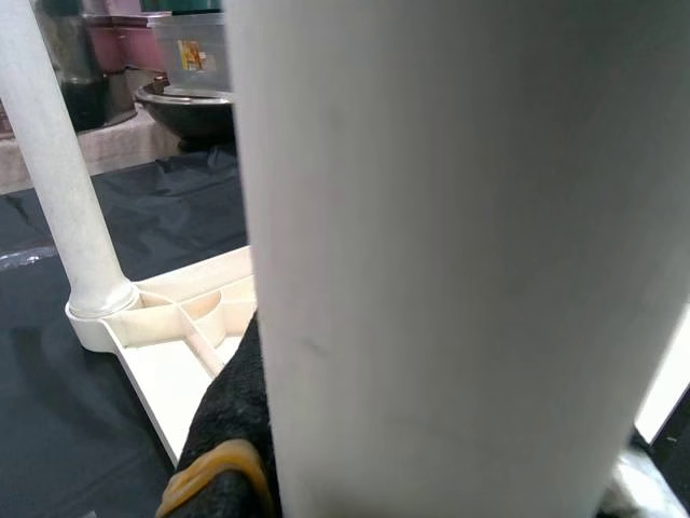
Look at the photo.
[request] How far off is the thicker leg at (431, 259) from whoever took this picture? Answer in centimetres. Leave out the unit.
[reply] 5
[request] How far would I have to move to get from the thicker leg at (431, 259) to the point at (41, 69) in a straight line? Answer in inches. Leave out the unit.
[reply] 12
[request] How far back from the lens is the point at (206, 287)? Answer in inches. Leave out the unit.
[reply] 14
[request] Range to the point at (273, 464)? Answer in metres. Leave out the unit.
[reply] 0.07
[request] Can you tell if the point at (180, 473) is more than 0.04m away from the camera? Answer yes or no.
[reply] Yes.
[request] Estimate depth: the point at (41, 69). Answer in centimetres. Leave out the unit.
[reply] 26
